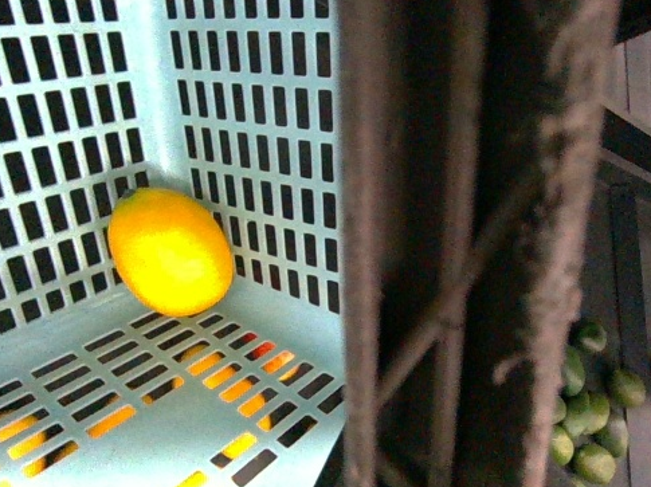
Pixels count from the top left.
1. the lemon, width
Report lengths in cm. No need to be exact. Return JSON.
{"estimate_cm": 6}
